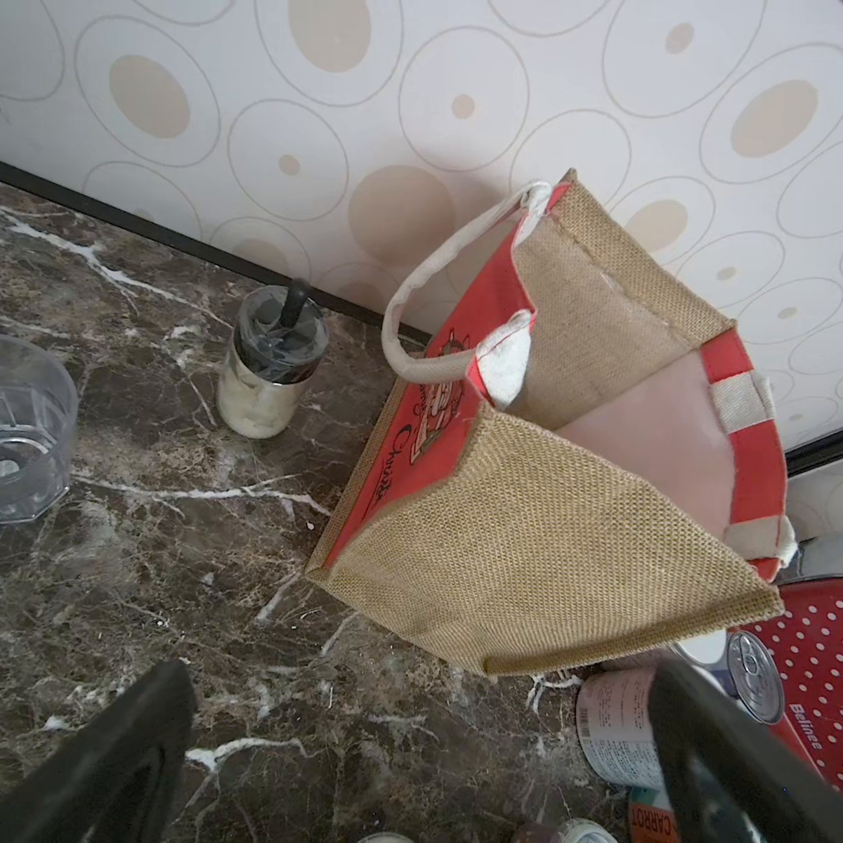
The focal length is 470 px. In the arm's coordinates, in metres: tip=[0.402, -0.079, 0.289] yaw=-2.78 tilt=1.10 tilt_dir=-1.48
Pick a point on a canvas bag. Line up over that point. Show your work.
Canvas bag: pixel (506, 549)
Spot straight below the gripper: (216, 725)
Gap right in the image: about 0.119 m
Gap up in the image: about 0.079 m
Image right, in the arm's axes = (cos(yaw), sin(yaw)) = (cos(-2.78), sin(-2.78)) = (-0.935, -0.354)
Image up, in the arm's axes = (-sin(yaw), cos(yaw)) = (0.354, -0.935)
Move = gap right * image right + gap up * image up = 0.119 * (-0.935, -0.354) + 0.079 * (0.354, -0.935) = (-0.083, -0.116) m
Target = tip + move = (0.402, -0.079) + (-0.083, -0.116) = (0.319, -0.195) m
Distance to move = sqrt((-0.083)^2 + (-0.116)^2) = 0.143 m
Already lined up (within 0.02 m)? 0.143 >= 0.02, so no
